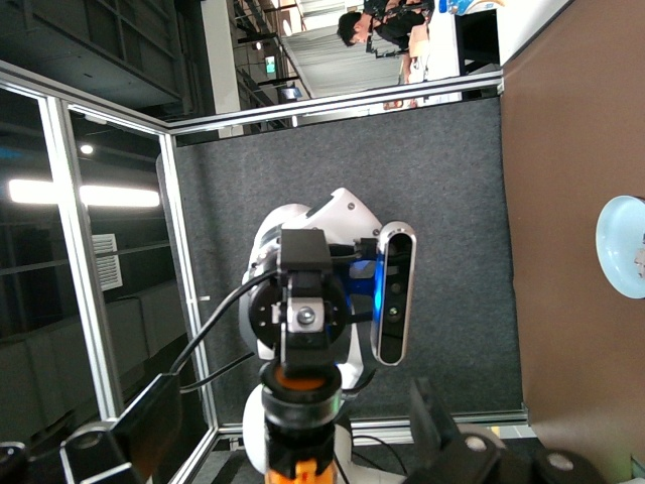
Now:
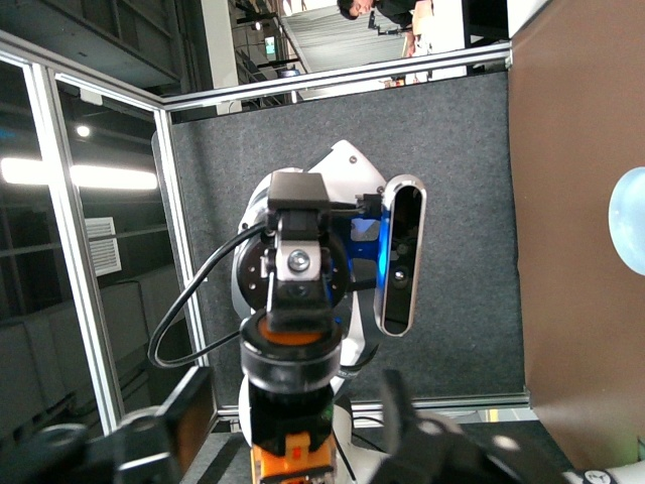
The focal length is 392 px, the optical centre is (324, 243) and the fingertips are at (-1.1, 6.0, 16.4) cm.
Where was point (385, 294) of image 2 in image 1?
[380, 328]
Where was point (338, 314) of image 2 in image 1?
[338, 344]
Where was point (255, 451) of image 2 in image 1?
[271, 475]
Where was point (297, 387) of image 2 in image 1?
[306, 424]
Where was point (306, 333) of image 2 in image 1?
[313, 378]
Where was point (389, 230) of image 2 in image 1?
[383, 272]
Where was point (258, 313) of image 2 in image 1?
[273, 360]
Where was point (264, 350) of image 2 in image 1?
[279, 394]
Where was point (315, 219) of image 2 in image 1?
[319, 278]
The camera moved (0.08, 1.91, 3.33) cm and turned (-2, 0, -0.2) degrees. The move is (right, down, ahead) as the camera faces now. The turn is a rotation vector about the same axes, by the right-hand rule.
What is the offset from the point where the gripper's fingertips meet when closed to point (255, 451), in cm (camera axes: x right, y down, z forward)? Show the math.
In image 1: (271, 475)
Lens distortion: small, but the point shifts too little to triangulate reliably
Depth by eye ≈ 20.3 cm
Right of the camera = (x - centre x) * depth / focal length = (255 - 324) * 20.3 / 392 = -3.6 cm
Down from the camera = (y - centre y) * depth / focal length = (451 - 243) * 20.3 / 392 = 10.8 cm
Offset = (right, down, depth) - fingertips = (-3.6, 10.8, 20.3) - (-1.1, 6.0, 16.4) = (-2.5, 4.8, 3.9) cm
Would the fingertips close on that exact spot? no
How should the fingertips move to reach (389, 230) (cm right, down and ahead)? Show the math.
In image 1: (383, 272)
Lens distortion: small
With the camera's turn undone = (383, 272) rotated by (2, 0, 0.2) degrees = (383, 258)
Shift in y = 258 - 230 = 28 px
Pixels from centre = 258 - 243 = 15 px
Depth = (focal length * move down - pixels from centre * move ahead) / shift = (392 * 1.91 - 15 * 3.33) / 28 = (748.72 - 49.95) / 28 = 698.77 / 28 = 25.0 cm
Right of the camera = (x - centre x) * depth / focal length = (389 - 324) * 25.0 / 392 = 4.1 cm
Down from the camera = (y - centre y) * depth / focal length = (230 - 243) * 25.0 / 392 = -0.8 cm
Offset = (right, down, depth) - fingertips = (4.1, -0.8, 25.0) - (-1.1, 6.0, 16.4) = (5.2, -6.8, 8.6) cm
Would the fingertips close on that exact spot? no
